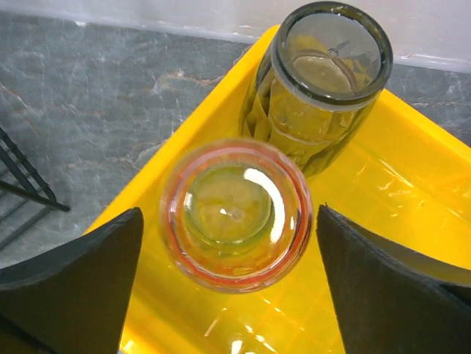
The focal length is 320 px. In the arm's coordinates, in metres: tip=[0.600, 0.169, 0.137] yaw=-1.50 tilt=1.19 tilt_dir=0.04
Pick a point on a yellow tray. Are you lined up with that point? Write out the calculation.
Yellow tray: pixel (408, 182)
Going straight down, the gripper lands at: (229, 214)
Offset right in the image ≈ 0.166 m
Offset up in the image ≈ 0.052 m
Image right, in the arm's axes = (cos(yaw), sin(yaw)) = (cos(-1.50), sin(-1.50)) = (0.071, -0.997)
Image up, in the arm's axes = (-sin(yaw), cos(yaw)) = (0.997, 0.071)
Move = offset right × image right + offset up × image up = 0.166 × (0.071, -0.997) + 0.052 × (0.997, 0.071) = (0.064, -0.162) m
Goal = tip + move = (0.600, 0.169) + (0.064, -0.162) = (0.664, 0.007) m
Length of the move = √(0.064² + (-0.162)²) = 0.174 m
Lined up (within 0.02 m)? 0.174 ≥ 0.02, so no
